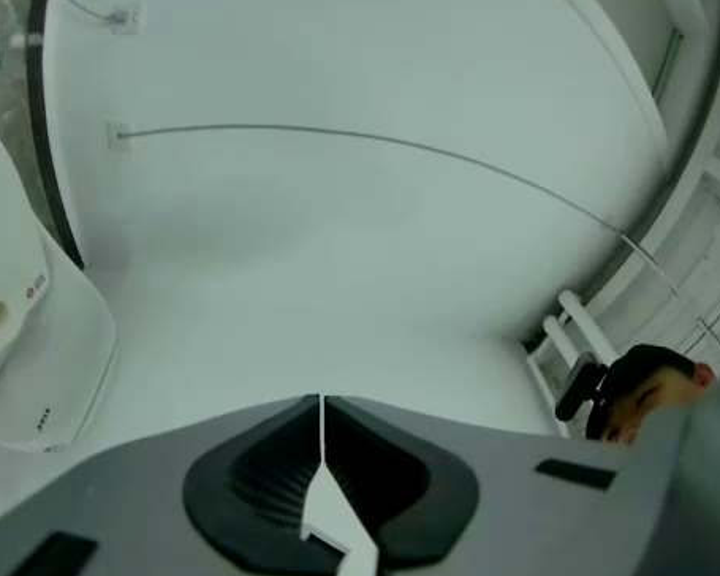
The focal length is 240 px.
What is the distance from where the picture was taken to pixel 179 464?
0.046 meters

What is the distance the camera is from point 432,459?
6.0 cm

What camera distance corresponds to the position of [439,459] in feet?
0.196

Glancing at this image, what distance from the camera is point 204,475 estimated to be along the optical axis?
0.152 ft
